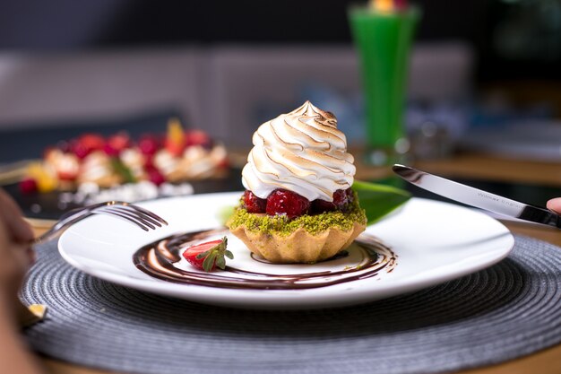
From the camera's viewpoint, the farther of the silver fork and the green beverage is the green beverage.
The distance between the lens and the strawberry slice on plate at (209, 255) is 68.6 centimetres.
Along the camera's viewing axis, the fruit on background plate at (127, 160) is 115.6 centimetres out.
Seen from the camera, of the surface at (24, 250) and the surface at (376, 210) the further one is the surface at (376, 210).
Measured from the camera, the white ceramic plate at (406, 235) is 76.5 centimetres away.
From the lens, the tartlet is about 72.1 centimetres away.
